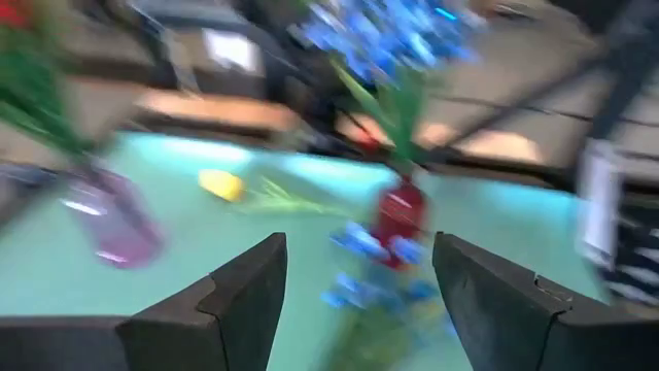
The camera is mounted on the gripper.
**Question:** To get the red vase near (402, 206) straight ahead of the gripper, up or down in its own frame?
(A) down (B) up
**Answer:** A

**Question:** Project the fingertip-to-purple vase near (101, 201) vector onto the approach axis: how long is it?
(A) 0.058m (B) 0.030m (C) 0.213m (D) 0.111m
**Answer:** C

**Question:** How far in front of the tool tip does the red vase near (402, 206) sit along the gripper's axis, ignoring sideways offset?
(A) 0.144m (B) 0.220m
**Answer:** B

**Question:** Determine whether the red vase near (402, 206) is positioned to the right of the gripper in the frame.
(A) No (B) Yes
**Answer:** B

